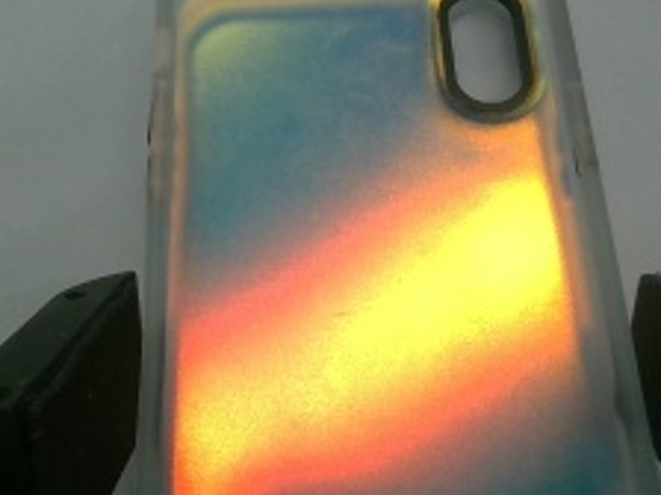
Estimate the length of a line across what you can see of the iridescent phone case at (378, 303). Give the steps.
Real size ≈ 6.8 cm
Edges: (146, 303), (621, 303)
Apparent size = 621 - 146 = 475 px
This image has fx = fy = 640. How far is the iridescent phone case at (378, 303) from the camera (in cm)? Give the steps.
Distance = focal length × real size / apparent size = 640 × 6.8 / 475 = 9.2 cm
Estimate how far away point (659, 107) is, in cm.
12.3
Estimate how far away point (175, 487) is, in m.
0.085
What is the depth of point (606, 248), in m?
0.092
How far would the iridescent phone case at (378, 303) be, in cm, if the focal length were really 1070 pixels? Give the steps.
Distance = focal length × real size / apparent size = 1070 × 6.8 / 475 = 15.3 cm
